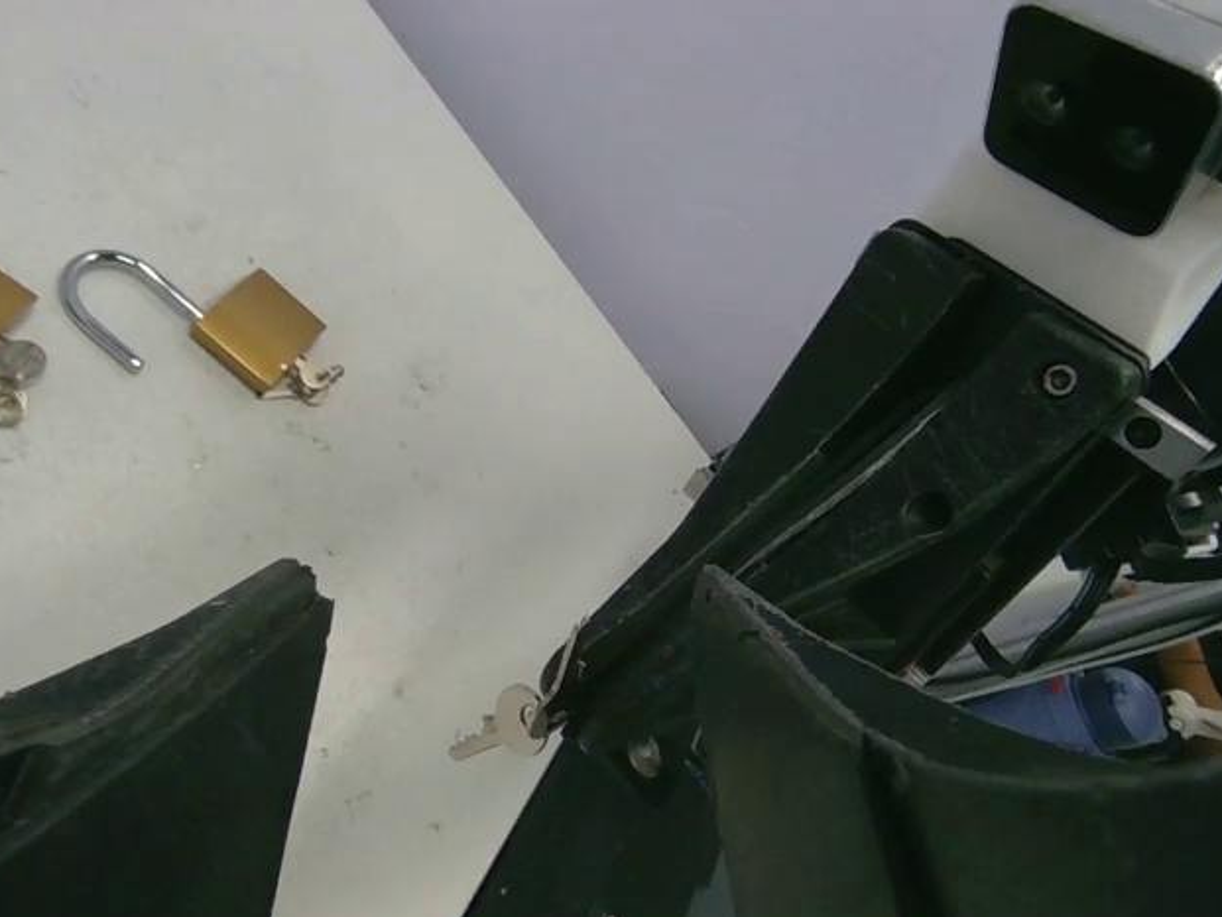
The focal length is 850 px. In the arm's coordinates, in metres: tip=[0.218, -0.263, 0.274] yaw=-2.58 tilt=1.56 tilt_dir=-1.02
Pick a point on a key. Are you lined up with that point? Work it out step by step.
Key: pixel (512, 719)
Where the gripper would land, going straight down: (23, 857)
Error right in the picture ~ 0.024 m
Error up in the picture ~ -0.011 m (measured in the arm's xy plane; from this camera angle, the point appears above the landing spot)
Picture right, in the arm's axes = (cos(yaw), sin(yaw)) = (cos(-2.58), sin(-2.58)) = (-0.846, -0.533)
Picture up, in the arm's axes = (-sin(yaw), cos(yaw)) = (0.533, -0.846)
Move = error right * picture right + error up * picture up = 0.024 * (-0.846, -0.533) + (-0.011) * (0.533, -0.846) = (-0.026, -0.003) m
Target = tip + move = (0.218, -0.263) + (-0.026, -0.003) = (0.192, -0.266) m
Length of the move = sqrt((-0.026)**2 + (-0.003)**2) = 0.026 m
Lined up (within 0.02 m)? 0.026 >= 0.02, so no
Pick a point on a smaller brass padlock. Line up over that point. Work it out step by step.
Smaller brass padlock: pixel (258, 329)
Where the gripper would land, going straight down: (23, 857)
Error right in the picture ~ 0.018 m
Error up in the picture ~ 0.272 m
Picture right, in the arm's axes = (cos(yaw), sin(yaw)) = (cos(-2.58), sin(-2.58)) = (-0.846, -0.533)
Picture up, in the arm's axes = (-sin(yaw), cos(yaw)) = (0.533, -0.846)
Move = error right * picture right + error up * picture up = 0.018 * (-0.846, -0.533) + 0.272 * (0.533, -0.846) = (0.130, -0.240) m
Target = tip + move = (0.218, -0.263) + (0.130, -0.240) = (0.348, -0.503) m
Length of the move = sqrt(0.130**2 + (-0.240)**2) = 0.273 m
Already lined up (within 0.02 m)? 0.273 >= 0.02, so no
